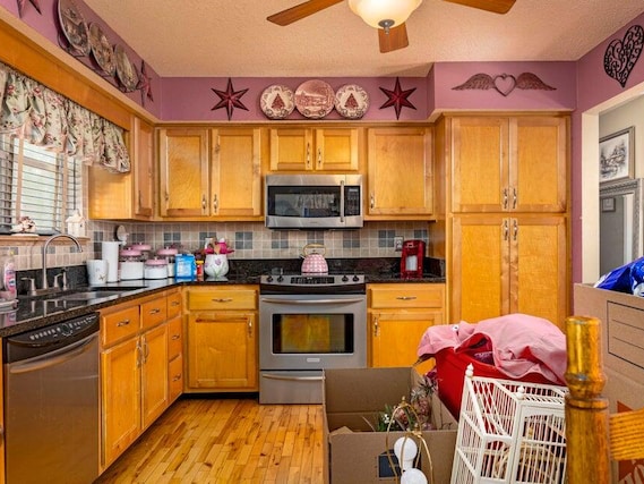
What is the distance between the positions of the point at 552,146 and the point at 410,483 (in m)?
3.06

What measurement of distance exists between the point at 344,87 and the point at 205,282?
1827mm

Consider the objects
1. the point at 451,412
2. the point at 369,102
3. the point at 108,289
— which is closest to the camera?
the point at 451,412

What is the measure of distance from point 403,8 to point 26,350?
75.5 inches

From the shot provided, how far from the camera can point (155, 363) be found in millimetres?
2948

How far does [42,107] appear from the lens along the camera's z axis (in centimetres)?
234

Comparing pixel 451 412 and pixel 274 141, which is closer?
pixel 451 412

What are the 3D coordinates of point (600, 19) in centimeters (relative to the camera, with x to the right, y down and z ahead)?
(164, -130, 274)

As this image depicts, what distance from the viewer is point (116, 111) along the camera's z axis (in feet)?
10.4

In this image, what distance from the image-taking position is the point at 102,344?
7.45 ft

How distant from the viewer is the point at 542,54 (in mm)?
3282

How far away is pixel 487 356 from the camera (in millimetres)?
1462

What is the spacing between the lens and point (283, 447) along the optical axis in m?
2.71

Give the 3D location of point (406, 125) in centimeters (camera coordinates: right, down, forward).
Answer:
(67, -93, 375)

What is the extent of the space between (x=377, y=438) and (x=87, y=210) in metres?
2.92

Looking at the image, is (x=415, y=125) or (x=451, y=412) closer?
(x=451, y=412)

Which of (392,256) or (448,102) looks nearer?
(448,102)

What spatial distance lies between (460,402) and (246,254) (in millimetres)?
2871

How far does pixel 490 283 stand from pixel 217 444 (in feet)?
6.97

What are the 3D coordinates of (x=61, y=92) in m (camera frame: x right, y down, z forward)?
(-1.35, -0.78, 2.51)

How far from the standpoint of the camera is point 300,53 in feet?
10.7

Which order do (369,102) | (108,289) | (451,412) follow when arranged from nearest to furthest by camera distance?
(451,412) < (108,289) < (369,102)

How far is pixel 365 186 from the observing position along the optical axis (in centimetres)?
376
